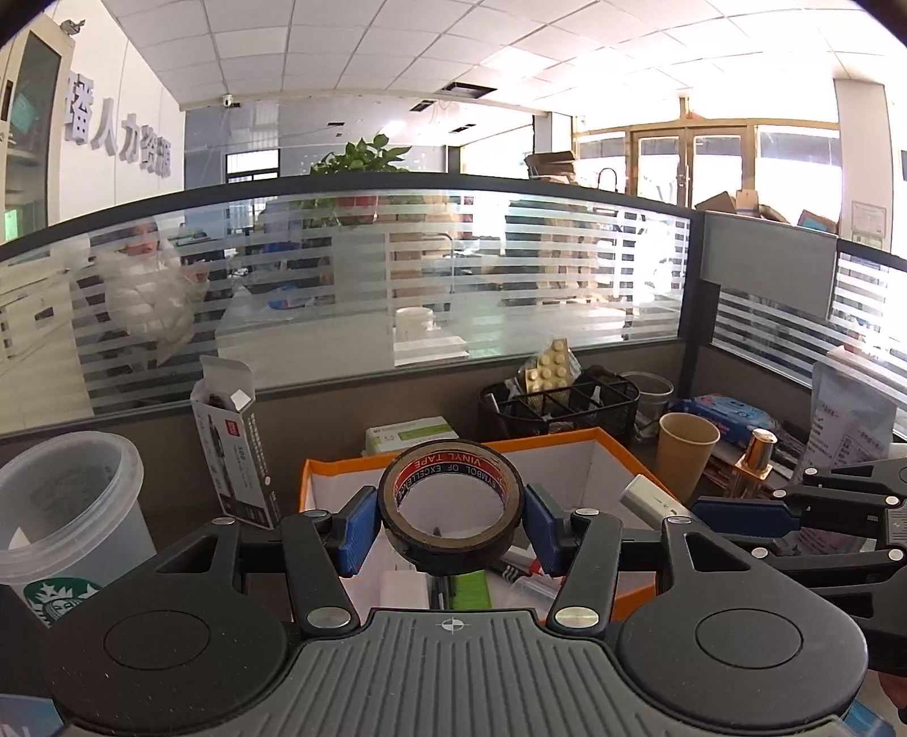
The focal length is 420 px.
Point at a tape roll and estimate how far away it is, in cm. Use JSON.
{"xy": [439, 556], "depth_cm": 12.6}
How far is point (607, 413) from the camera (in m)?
0.477
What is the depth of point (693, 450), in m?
0.409
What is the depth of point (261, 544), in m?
0.090
